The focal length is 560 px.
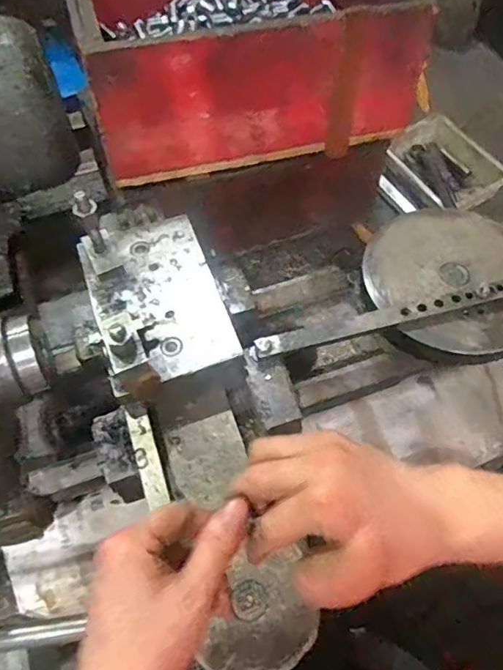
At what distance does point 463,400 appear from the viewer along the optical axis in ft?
2.04

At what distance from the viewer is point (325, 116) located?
618mm

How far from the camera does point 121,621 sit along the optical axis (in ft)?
0.90

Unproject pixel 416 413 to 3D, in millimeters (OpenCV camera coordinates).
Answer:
(184, 87, 615)

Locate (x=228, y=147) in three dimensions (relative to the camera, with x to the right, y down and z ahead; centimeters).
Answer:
(-2.5, -20.4, 60.5)

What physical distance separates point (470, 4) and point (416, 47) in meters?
2.21

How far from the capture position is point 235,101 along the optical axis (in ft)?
1.83

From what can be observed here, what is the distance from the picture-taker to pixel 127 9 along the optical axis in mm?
667

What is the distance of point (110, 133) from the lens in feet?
1.78

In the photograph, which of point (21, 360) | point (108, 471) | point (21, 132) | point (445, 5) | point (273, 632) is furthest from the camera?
point (445, 5)

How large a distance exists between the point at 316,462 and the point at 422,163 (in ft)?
2.26

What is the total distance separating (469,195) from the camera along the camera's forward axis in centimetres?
83.8

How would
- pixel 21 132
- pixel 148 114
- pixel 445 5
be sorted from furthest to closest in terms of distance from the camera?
1. pixel 445 5
2. pixel 21 132
3. pixel 148 114

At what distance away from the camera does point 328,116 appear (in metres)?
0.62

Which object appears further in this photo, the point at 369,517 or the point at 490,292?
the point at 490,292

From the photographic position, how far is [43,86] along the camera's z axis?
0.61 metres

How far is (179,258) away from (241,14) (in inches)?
13.15

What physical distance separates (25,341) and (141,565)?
0.718ft

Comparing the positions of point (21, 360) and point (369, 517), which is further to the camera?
point (21, 360)

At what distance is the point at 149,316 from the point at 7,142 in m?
0.28

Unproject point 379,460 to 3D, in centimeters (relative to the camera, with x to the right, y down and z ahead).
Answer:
(6.9, 6.8, 30.0)

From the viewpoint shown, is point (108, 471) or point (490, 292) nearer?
point (108, 471)

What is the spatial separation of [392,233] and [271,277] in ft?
0.70
